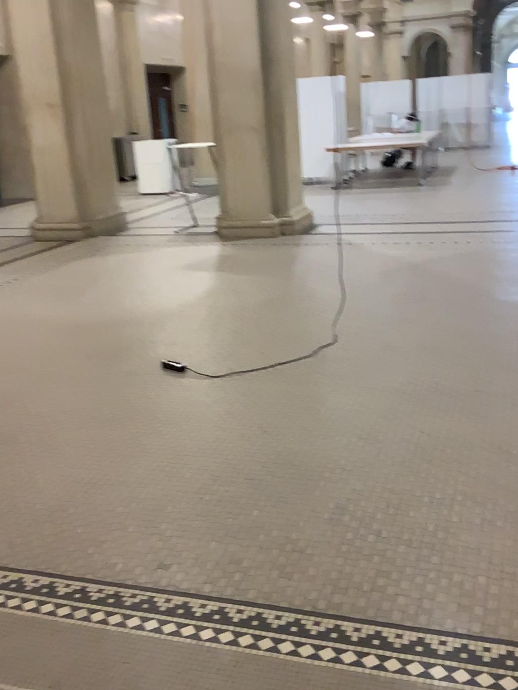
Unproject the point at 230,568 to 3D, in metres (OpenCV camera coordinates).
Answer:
(-0.10, 0.76, 2.70)

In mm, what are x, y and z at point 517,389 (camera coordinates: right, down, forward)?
(1344, 235, 4005)

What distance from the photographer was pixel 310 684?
7.08 feet

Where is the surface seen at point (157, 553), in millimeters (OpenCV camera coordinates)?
(-361, 743, 2817)

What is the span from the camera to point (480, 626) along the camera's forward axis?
2.31 meters

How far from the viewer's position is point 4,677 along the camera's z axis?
7.50ft

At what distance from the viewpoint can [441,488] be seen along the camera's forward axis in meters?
3.11

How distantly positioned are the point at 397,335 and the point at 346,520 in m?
2.21

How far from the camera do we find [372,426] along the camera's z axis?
3.72 meters

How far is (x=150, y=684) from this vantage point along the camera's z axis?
2.21 m

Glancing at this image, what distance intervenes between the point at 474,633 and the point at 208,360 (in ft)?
9.13

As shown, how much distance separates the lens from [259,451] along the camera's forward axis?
356 centimetres

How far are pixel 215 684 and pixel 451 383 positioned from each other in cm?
240

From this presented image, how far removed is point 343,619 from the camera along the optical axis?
7.85ft

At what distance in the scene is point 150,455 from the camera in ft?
11.8
